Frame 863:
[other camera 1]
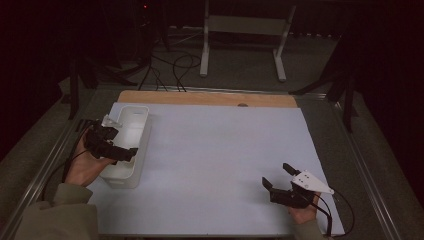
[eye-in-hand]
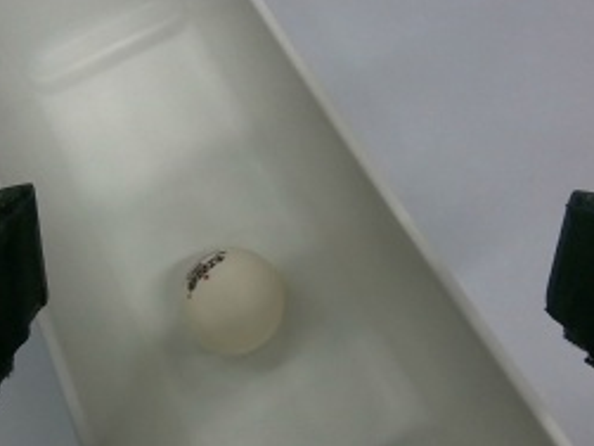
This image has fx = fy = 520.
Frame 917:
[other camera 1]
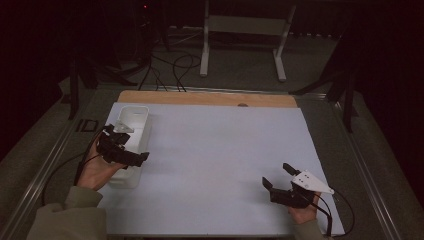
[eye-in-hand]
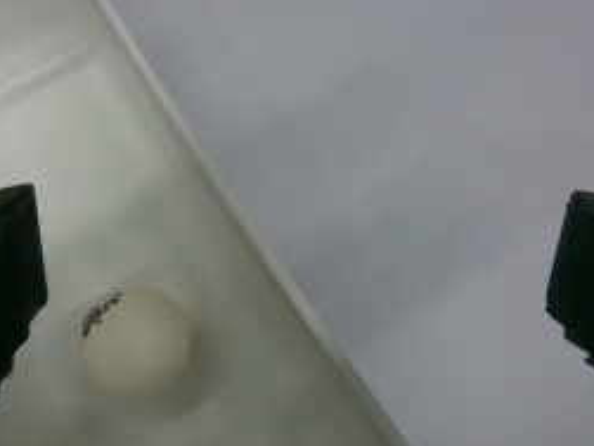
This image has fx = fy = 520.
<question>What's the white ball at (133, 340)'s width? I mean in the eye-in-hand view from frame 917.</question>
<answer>About 39 millimetres</answer>
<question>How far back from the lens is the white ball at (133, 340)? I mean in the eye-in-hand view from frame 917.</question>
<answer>About 173 millimetres</answer>
